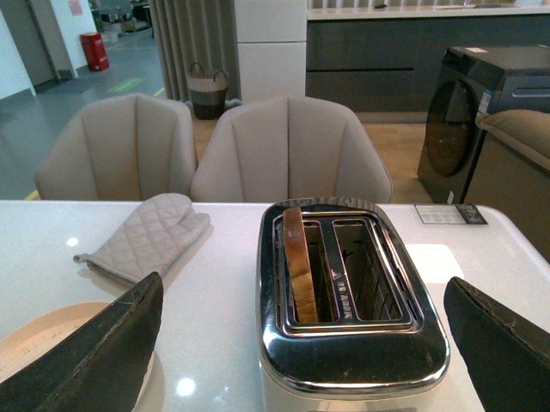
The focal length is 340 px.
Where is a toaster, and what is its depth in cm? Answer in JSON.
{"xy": [352, 344], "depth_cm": 26.0}
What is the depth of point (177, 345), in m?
0.47
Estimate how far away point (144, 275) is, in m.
0.54
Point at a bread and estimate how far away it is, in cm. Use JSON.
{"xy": [299, 261], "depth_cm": 29.5}
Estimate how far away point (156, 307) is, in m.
0.10
